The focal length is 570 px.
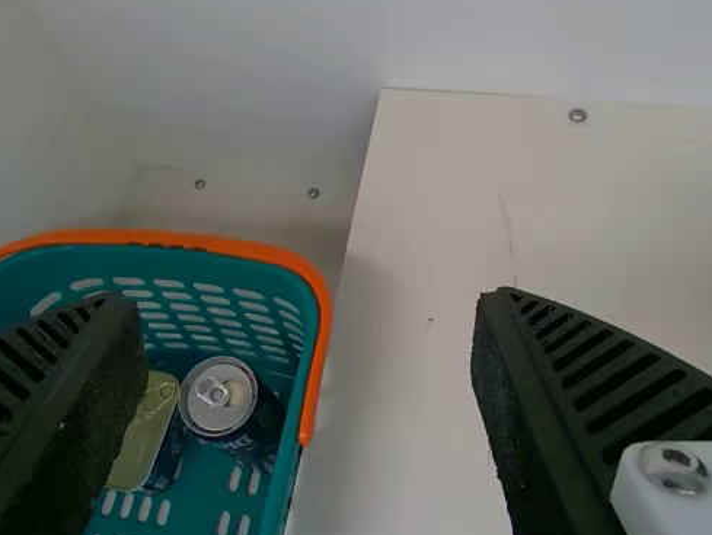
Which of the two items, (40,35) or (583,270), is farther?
(40,35)

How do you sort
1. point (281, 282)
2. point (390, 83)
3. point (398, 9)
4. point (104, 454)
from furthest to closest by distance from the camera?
point (390, 83), point (398, 9), point (281, 282), point (104, 454)

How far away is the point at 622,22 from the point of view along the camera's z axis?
0.411 metres

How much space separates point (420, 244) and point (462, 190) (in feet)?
0.194

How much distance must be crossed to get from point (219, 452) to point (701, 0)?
1.704ft

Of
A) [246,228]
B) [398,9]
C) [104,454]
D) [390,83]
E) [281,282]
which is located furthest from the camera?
[246,228]

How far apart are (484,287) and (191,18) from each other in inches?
12.96

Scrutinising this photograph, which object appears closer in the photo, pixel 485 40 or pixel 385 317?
pixel 385 317

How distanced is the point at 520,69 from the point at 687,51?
0.397ft

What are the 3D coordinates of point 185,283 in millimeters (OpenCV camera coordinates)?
(-133, 12, 440)

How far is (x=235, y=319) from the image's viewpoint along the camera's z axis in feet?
1.562

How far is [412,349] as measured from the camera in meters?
0.396

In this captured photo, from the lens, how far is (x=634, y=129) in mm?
461

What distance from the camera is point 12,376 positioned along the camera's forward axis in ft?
0.277

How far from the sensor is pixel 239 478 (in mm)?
502

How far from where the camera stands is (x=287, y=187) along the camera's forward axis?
65.2 cm

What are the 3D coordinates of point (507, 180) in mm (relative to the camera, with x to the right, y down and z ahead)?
(120, -69, 452)

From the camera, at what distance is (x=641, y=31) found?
1.358ft

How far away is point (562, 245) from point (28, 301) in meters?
0.405

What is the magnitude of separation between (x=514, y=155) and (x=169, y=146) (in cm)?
39.0

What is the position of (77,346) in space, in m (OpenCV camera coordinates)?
(-0.047, 0.013, 0.095)

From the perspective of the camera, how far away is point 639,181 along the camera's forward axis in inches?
17.25
